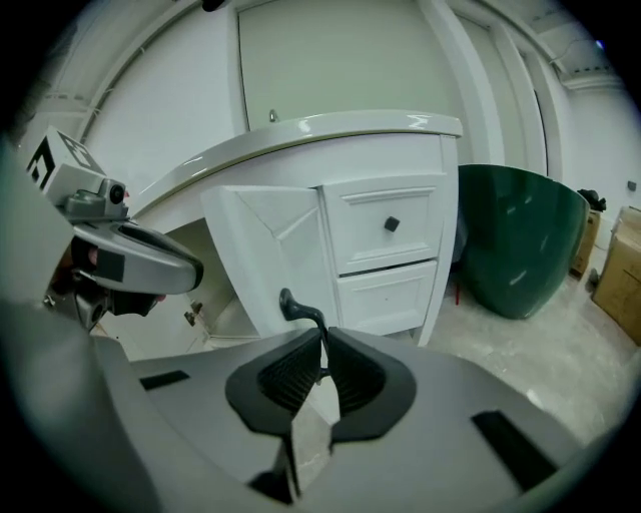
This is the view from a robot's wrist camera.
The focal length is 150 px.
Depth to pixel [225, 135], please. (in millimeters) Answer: ~618 mm
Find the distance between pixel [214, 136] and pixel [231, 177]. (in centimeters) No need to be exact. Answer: ~72 cm
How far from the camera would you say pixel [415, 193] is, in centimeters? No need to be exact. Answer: ~29 cm
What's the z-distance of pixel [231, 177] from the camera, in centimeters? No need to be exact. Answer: ~28 cm
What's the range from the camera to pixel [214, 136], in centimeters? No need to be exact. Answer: ~62 cm
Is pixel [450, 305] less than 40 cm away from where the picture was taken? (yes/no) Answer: No
